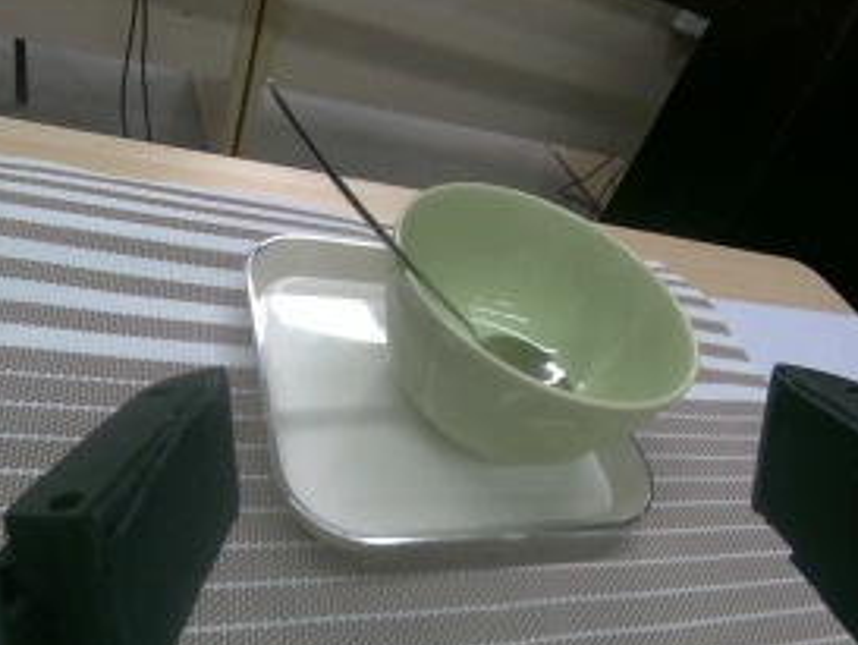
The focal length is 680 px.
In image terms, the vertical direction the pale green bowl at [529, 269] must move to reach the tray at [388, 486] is down.
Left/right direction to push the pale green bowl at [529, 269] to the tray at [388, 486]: left.
